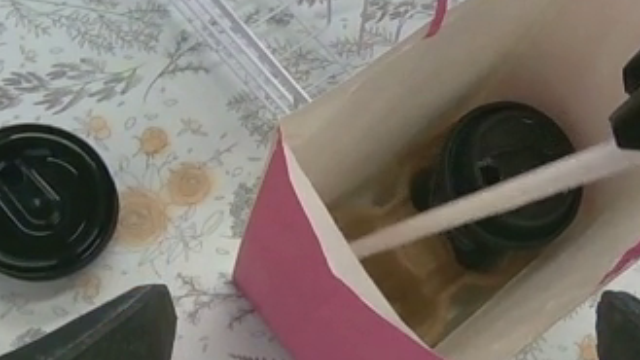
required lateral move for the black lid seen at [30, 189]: Left.
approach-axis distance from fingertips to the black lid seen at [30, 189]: 22 centimeters.
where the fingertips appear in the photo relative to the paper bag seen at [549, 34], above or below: Below.
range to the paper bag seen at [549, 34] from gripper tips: 32 centimeters.
